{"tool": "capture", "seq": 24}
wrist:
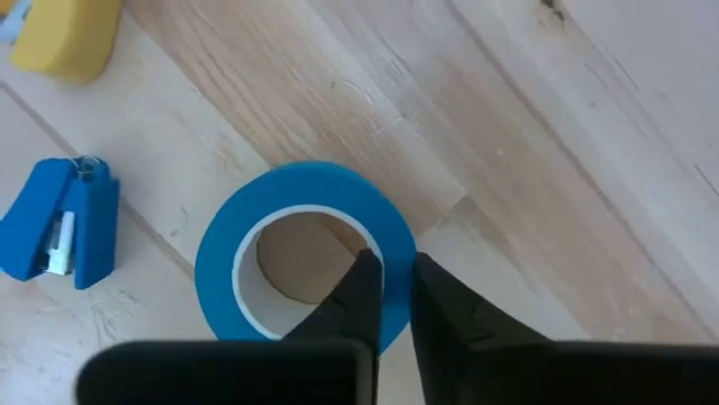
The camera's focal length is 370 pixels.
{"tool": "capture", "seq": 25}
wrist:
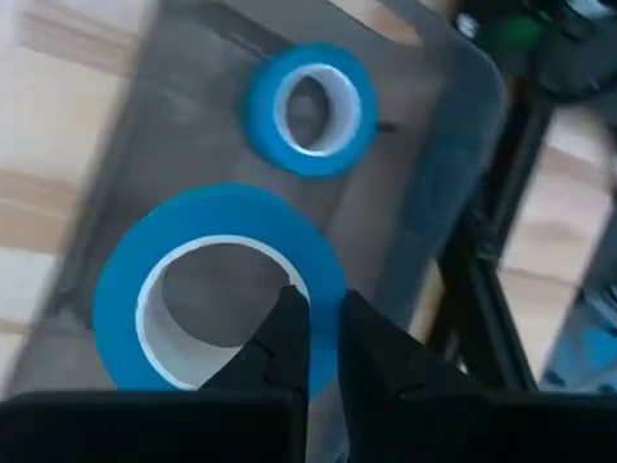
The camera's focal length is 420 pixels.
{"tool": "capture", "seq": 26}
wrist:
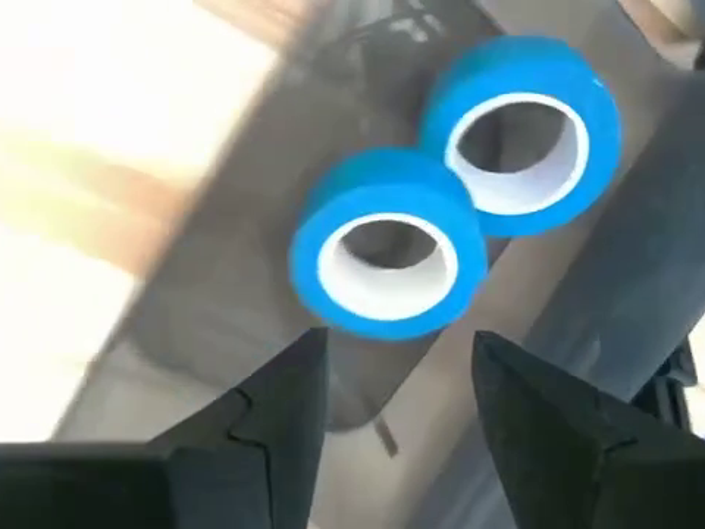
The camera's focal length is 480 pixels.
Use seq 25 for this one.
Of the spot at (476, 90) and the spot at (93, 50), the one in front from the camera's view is the spot at (93, 50).
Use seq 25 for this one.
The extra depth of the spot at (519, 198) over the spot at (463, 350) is 0.075 metres.
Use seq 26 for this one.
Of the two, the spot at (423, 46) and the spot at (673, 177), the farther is the spot at (673, 177).
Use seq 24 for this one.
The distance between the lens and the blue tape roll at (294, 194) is 0.103 metres.
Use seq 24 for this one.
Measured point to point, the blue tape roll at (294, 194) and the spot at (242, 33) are 0.058 metres apart.
